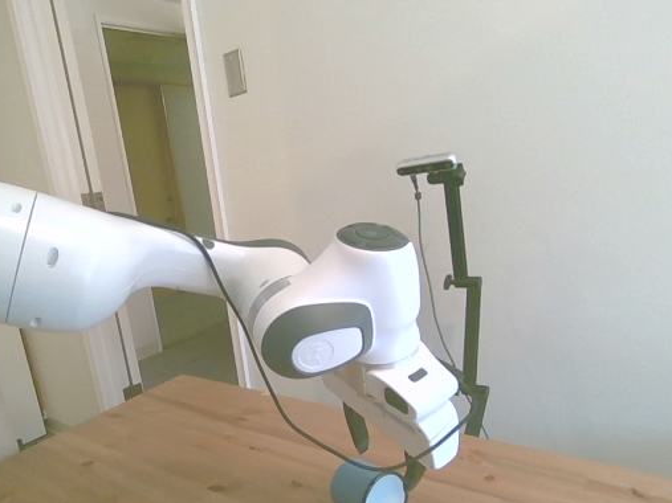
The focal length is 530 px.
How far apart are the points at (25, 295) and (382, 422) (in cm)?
41.4
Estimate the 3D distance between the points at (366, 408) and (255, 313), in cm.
21.0
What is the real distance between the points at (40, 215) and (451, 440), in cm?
44.3
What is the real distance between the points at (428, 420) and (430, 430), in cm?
1.1
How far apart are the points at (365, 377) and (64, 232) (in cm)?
33.2
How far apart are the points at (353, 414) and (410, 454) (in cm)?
10.0
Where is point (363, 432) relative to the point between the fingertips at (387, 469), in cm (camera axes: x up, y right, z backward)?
4.7, -3.0, -0.8
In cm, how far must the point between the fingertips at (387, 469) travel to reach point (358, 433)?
6.0
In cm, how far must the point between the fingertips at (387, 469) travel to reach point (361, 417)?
8.0
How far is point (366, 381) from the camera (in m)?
0.56
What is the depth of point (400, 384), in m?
0.54
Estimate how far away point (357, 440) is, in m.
0.71
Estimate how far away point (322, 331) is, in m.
0.47
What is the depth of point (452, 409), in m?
0.54
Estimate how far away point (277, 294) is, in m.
0.50
